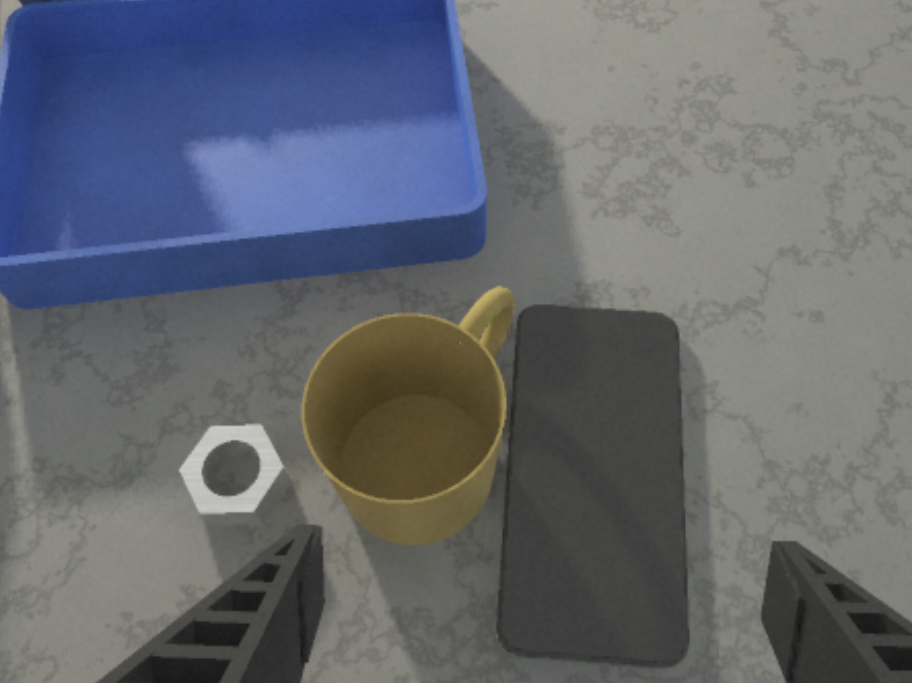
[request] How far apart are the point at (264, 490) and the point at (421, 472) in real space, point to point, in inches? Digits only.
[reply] 2.7
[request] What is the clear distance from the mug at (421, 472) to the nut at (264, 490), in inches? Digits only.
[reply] 0.8
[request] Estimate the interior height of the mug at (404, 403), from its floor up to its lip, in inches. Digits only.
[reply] 2.8
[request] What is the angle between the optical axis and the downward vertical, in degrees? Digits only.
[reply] 27
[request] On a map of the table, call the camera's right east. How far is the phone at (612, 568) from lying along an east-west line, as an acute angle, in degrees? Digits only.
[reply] 85
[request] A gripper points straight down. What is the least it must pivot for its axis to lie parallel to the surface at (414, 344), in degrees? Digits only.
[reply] 3
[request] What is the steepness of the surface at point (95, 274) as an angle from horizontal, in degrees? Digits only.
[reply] 90
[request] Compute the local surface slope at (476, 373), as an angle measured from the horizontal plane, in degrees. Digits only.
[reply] 87
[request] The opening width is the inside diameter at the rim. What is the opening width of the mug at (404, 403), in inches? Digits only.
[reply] 3.0
